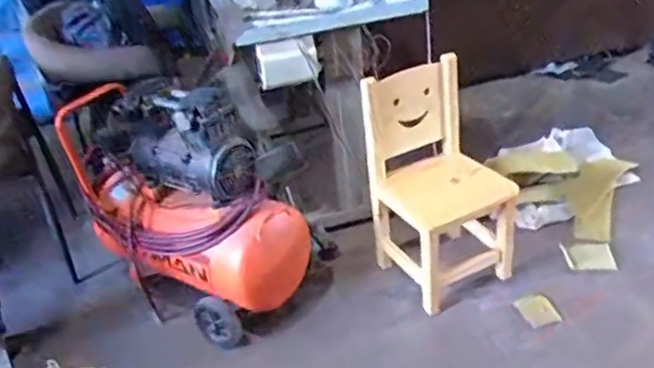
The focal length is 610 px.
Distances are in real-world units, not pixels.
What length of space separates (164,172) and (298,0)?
0.607 metres

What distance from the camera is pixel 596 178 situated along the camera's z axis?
85.71 inches

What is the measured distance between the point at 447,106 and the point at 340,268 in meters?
0.600

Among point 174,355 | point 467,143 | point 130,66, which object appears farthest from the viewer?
point 467,143

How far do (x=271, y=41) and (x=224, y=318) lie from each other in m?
0.778

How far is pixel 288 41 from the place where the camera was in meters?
1.683

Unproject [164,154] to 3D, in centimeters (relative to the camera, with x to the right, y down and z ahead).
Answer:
(-42.3, -7.7, 159.8)

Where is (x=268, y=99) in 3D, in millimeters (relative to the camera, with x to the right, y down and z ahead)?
(-172, -247, 1783)

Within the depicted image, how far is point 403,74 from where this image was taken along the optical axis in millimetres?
1617

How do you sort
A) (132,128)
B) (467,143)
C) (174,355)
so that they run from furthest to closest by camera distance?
(467,143), (174,355), (132,128)

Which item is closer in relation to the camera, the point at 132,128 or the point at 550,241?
the point at 132,128

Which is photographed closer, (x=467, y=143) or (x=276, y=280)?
(x=276, y=280)

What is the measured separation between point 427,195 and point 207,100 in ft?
2.106

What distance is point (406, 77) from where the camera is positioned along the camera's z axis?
162.5 cm

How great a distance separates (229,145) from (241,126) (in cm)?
5.9

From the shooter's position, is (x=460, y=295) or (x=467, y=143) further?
(x=467, y=143)

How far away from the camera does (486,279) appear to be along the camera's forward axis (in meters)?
1.868

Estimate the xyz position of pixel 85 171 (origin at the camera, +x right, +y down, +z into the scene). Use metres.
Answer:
(-0.702, -0.037, 1.783)

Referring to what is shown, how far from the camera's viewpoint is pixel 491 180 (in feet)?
5.597

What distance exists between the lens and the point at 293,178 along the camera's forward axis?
1.970m

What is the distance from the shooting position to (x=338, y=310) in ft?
5.772

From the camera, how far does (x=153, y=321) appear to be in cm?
186.3

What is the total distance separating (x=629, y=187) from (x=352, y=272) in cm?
106.1
